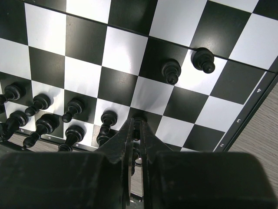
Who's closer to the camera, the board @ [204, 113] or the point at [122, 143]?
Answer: the point at [122, 143]
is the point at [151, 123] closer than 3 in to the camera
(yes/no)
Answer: no
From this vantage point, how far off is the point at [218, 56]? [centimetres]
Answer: 12.8 cm
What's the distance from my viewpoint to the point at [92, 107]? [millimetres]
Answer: 162 mm
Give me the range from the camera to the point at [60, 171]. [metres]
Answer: 0.032 m
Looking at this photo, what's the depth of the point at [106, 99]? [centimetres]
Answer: 15.6 cm
